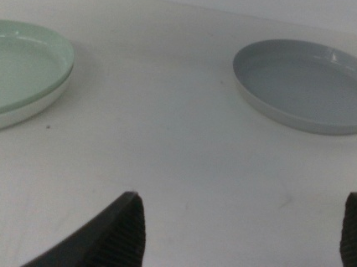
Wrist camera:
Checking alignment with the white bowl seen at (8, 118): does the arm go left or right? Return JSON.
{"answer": "left"}
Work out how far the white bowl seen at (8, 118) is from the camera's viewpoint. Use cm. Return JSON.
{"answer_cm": 32.7}
